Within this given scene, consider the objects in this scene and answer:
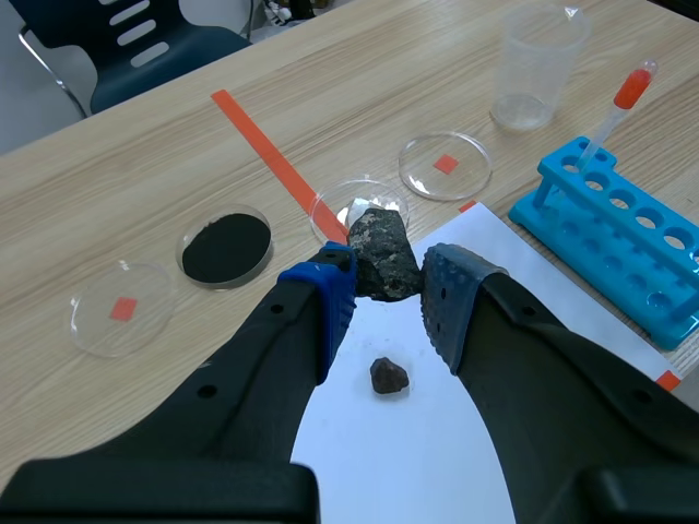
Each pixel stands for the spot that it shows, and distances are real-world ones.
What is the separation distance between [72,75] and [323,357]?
1238mm

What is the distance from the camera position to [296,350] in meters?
0.10

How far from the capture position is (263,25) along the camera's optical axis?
1449mm

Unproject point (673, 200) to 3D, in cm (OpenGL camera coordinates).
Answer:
(29.1, 6.3, -38.7)

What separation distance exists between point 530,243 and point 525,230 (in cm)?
1.4

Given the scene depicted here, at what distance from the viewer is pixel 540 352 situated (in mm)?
89

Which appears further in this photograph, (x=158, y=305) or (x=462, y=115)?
(x=462, y=115)

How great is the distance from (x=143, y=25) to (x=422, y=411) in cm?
116.8

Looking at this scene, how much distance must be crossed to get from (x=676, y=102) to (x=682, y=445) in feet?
1.75

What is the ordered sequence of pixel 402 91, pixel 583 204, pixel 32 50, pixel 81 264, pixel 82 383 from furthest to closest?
1. pixel 32 50
2. pixel 402 91
3. pixel 81 264
4. pixel 82 383
5. pixel 583 204

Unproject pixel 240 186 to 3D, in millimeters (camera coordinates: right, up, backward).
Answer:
(-114, 85, -435)

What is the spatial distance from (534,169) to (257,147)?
0.940ft

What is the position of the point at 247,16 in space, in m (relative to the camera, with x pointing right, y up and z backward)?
(-0.350, 0.837, -1.406)

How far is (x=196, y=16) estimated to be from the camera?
1.28 metres

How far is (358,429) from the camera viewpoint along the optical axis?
0.30 metres

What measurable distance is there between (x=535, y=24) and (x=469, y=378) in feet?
1.38

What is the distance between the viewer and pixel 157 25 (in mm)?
1069

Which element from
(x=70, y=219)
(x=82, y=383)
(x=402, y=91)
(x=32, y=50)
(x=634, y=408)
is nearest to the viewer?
(x=634, y=408)

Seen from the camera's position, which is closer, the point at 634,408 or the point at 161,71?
the point at 634,408

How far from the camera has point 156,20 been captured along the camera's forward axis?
3.481 ft

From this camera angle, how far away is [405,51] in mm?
536

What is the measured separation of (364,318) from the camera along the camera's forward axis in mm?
347

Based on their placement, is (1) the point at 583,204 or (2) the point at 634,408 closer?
(2) the point at 634,408
